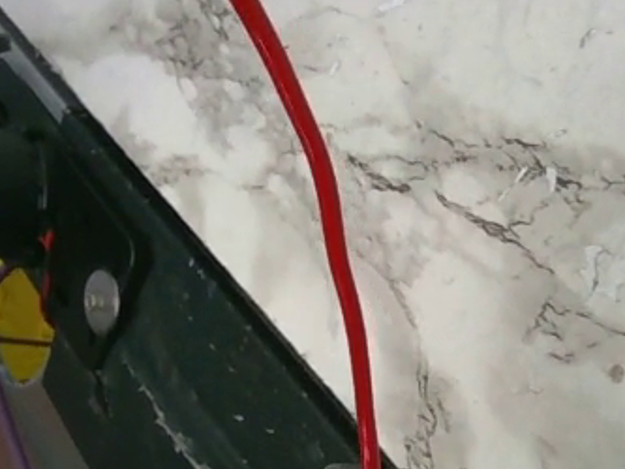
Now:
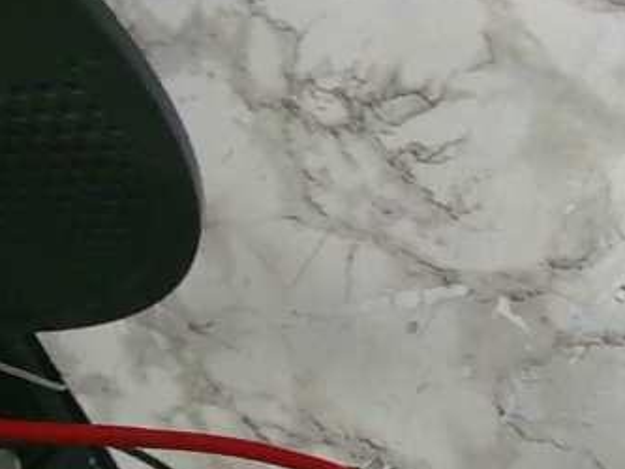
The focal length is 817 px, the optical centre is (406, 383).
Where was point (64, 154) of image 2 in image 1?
out of view
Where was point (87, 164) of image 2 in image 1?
moved
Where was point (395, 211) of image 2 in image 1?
out of view
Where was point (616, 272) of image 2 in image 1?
out of view
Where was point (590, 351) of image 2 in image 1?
out of view
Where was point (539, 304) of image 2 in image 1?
out of view
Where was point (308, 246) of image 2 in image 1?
out of view
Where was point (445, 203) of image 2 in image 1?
out of view
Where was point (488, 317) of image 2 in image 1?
out of view
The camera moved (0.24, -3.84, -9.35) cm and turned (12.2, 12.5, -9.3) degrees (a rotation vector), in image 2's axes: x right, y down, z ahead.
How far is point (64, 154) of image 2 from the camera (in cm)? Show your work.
In image 1: out of view, so can't triangulate
Depth by eye ≈ 12.5 cm
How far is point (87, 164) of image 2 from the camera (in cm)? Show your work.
In image 1: it moved, so can't triangulate
Depth by eye ≈ 12.6 cm
